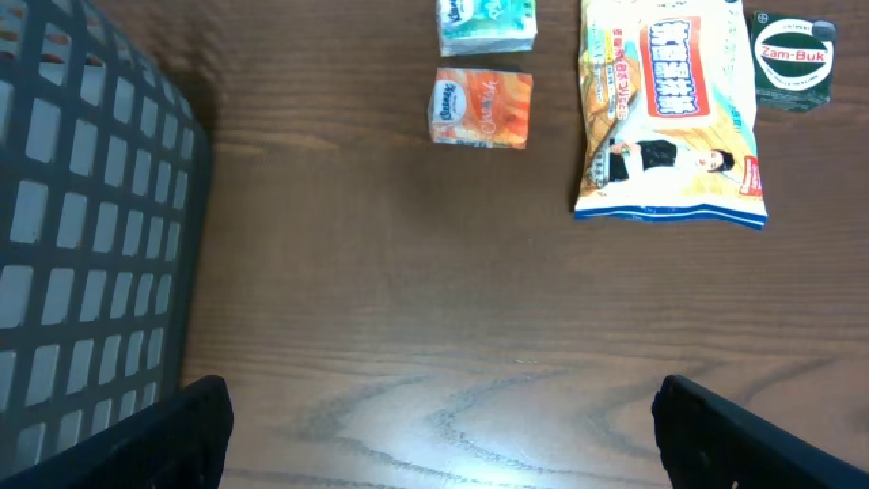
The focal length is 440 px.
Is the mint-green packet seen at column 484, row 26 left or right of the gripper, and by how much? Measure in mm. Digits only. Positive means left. -34
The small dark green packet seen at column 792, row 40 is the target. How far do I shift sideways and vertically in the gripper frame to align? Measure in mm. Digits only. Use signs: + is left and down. [-261, -66]
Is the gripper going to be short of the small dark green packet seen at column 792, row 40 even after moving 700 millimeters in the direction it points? nope
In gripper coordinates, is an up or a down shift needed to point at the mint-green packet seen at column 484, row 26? up
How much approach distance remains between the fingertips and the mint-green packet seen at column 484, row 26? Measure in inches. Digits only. 12
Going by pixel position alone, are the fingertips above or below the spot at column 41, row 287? below
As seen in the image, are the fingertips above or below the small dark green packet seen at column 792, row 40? below
